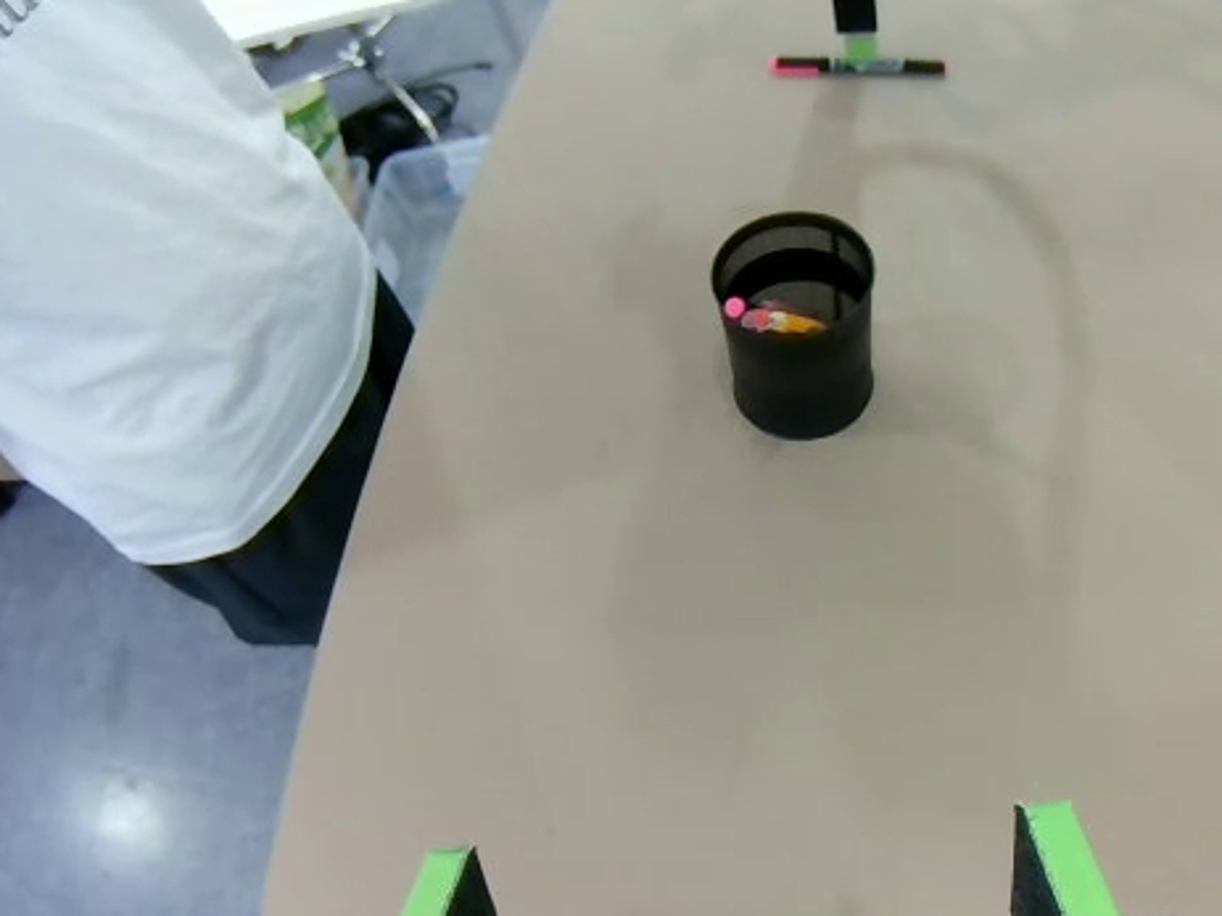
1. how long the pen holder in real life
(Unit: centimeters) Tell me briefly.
My estimate is 12.4 cm.
